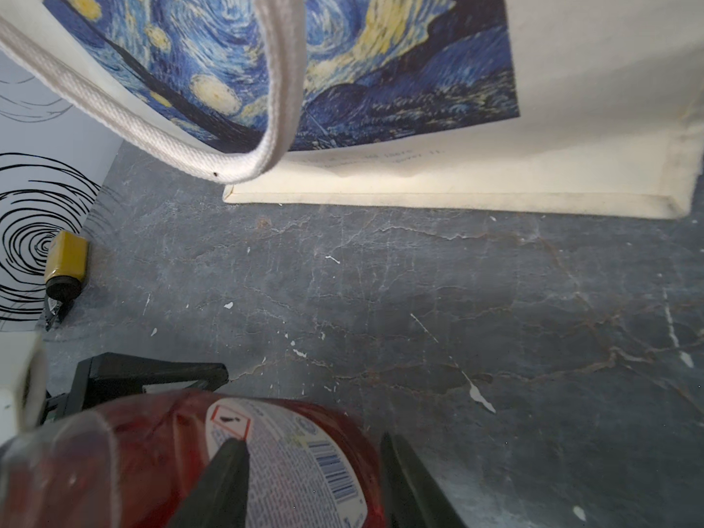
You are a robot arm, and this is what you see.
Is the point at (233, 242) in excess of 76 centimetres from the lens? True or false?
False
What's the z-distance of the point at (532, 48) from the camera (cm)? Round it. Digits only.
13
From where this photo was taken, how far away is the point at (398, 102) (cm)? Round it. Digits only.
16
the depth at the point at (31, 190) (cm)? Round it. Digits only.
54
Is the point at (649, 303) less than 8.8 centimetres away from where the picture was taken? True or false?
False
